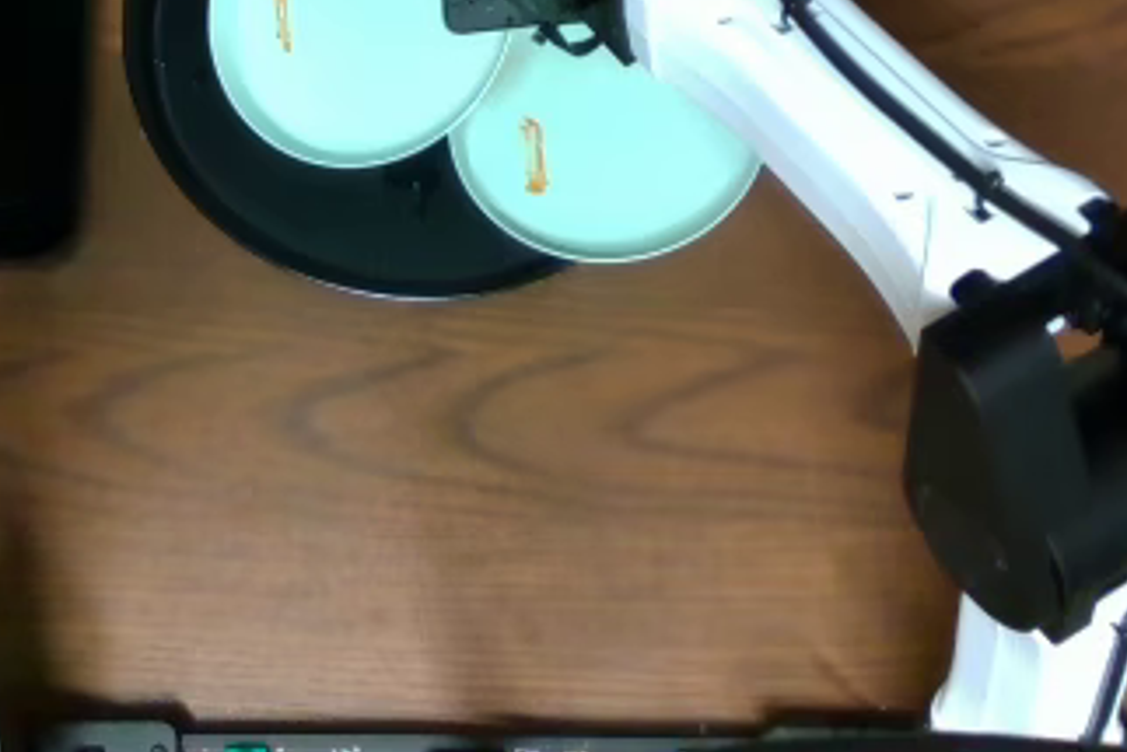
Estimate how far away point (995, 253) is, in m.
0.47
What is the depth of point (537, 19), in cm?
78.1
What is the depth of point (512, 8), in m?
0.78
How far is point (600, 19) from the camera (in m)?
0.62
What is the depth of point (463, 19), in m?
0.78
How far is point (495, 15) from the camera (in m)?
0.78
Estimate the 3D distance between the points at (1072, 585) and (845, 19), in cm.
19.4
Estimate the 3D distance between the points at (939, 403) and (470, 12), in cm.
35.3
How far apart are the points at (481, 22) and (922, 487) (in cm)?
33.3
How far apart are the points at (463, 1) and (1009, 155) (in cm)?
32.6
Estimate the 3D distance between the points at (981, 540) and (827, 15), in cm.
17.8
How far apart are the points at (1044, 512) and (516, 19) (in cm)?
37.4
